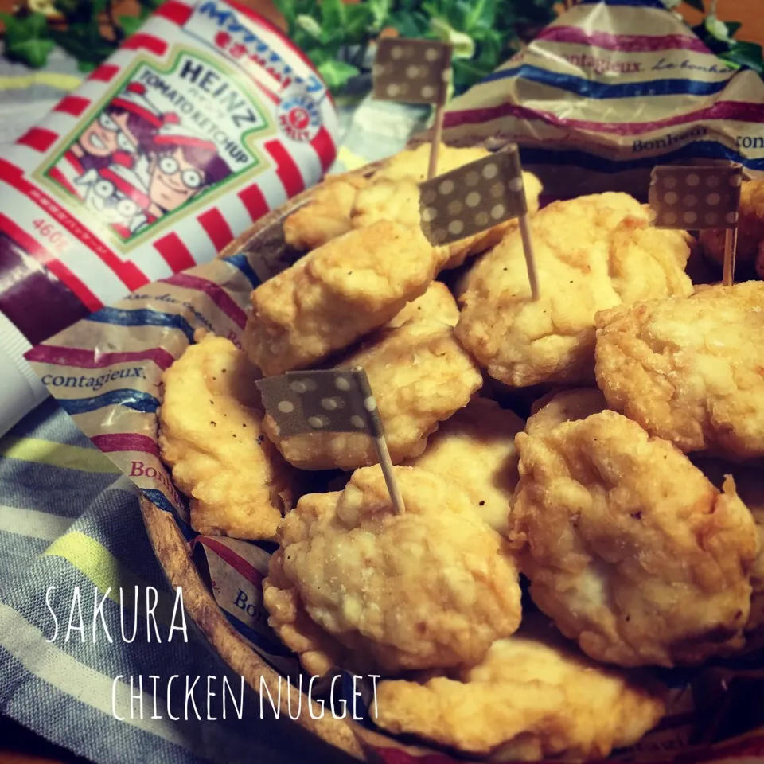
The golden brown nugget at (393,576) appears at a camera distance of two hundred sixty-one millimetres.
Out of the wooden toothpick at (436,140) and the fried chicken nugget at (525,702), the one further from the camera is the wooden toothpick.
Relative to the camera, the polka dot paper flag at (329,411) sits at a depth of two hundred sixty-four millimetres.
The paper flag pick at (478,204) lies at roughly two hundred eighty-seven millimetres from the camera.
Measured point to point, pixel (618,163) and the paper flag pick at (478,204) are one hundred six millimetres apart.
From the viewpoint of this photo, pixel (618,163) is three hundred seventy-four millimetres away.
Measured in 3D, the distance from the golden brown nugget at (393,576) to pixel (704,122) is one hundred eighty-six millimetres.
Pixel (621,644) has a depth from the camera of two hundred fifty-four millimetres.
